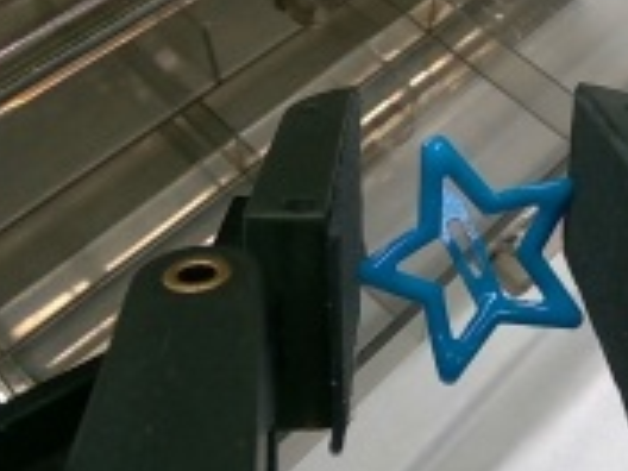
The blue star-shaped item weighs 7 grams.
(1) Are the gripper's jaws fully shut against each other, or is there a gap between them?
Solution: Partly open, with a gap
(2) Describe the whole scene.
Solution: A shiny blue star-shaped outline, with a narrow bar across its middle, sits between two black gripper jaws. Behind it are clear or smoky see-through panels with straight edges and bright reflections. A pale surface shows at the lower right.
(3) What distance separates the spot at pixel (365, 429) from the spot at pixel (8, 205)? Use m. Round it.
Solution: My estimate is 0.11 m.
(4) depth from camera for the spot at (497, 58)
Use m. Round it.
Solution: Close to 0.27 m.
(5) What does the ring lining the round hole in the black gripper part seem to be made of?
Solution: It seems to be made of a brass-coloured metal.
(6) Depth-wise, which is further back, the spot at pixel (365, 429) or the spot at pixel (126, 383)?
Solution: I think the spot at pixel (365, 429).
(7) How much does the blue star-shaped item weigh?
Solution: 7 grams
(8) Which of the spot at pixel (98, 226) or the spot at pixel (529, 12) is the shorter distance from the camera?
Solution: Pretty sure it's the spot at pixel (98, 226).
